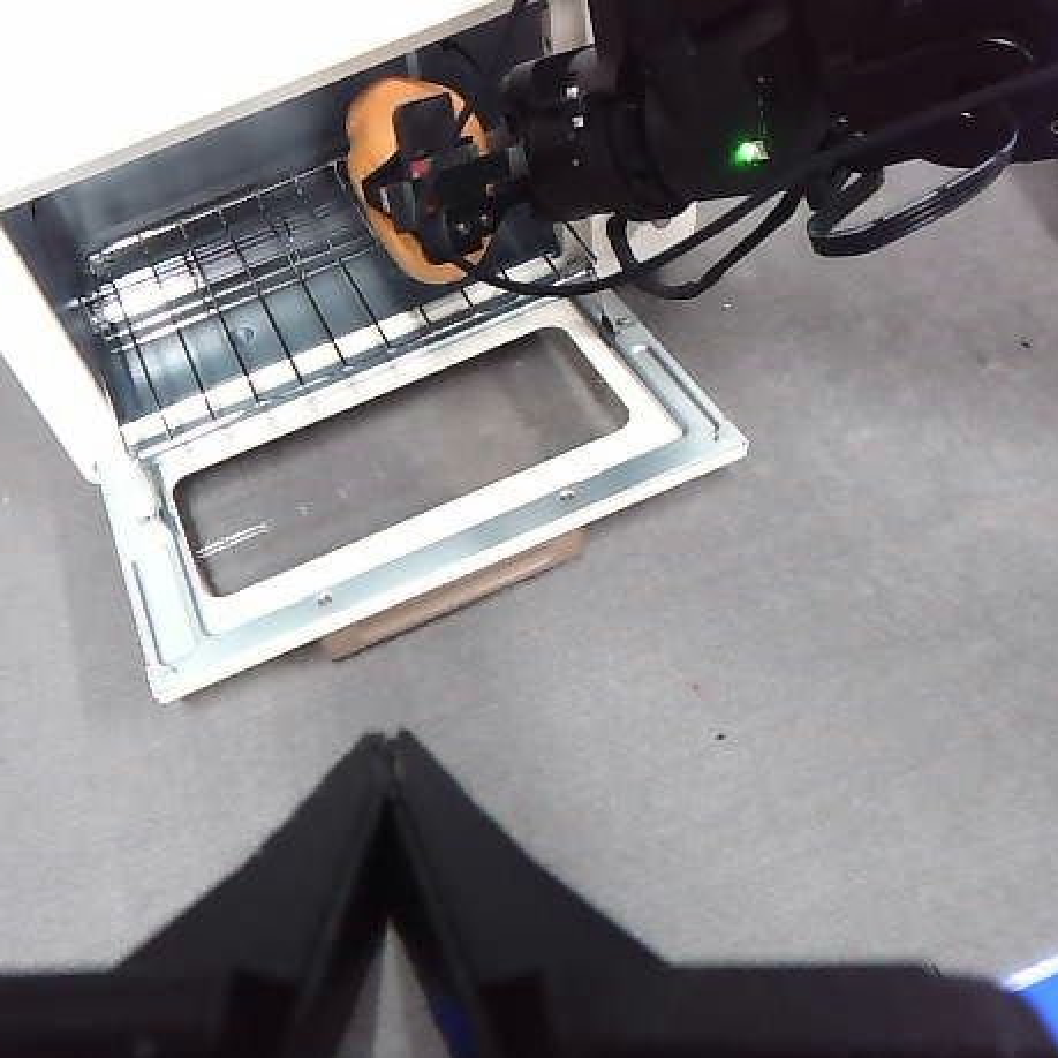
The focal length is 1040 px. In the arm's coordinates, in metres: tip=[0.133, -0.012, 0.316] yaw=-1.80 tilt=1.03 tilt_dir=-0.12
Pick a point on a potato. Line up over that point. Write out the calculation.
Potato: at (376, 116)
Spot straight below the gripper: below the picture
Error right in the picture: about -0.030 m
Error up in the picture: about 0.416 m
Picture right, in the arm's axes = (cos(yaw), sin(yaw)) = (cos(-1.80), sin(-1.80)) = (-0.227, -0.974)
Picture up, in the arm's axes = (-sin(yaw), cos(yaw)) = (0.974, -0.227)
Move = error right * picture right + error up * picture up = -0.030 * (-0.227, -0.974) + 0.416 * (0.974, -0.227) = (0.412, -0.065) m
Goal = tip + move = (0.133, -0.012) + (0.412, -0.065) = (0.545, -0.077) m
Distance to move = sqrt(0.412^2 + (-0.065)^2) = 0.417 m
Lined up before the move (within 0.02 m)? 0.417 >= 0.02, so no
